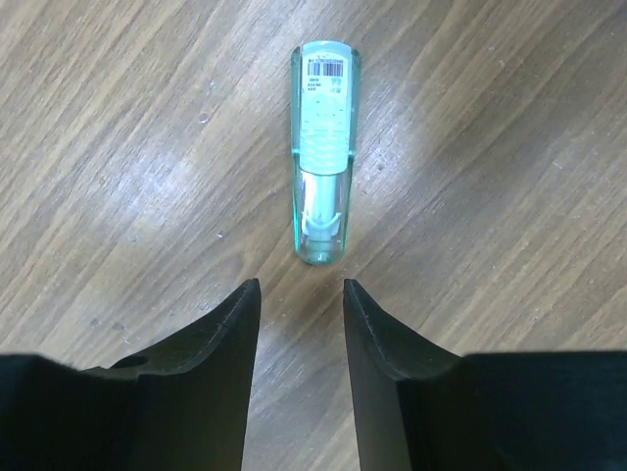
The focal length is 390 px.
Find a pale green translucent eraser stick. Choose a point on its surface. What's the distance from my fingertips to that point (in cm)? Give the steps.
Where the fingertips would meet: at (300, 288), depth ≈ 14.9 cm
Pale green translucent eraser stick: at (325, 66), depth ≈ 14.2 cm
Forward = object depth − fingertip depth = 14.2 − 14.9 = -0.7 cm
Right of the fingertips ≈ 1.0 cm
Down from the fingertips ≈ -8.3 cm
Distance = √(forward² + right² + down²) = √((-0.7)² + 1.0² + (-8.3)²) = 8.4 cm
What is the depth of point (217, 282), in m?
0.168
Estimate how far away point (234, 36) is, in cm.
15.4
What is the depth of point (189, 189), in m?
0.162
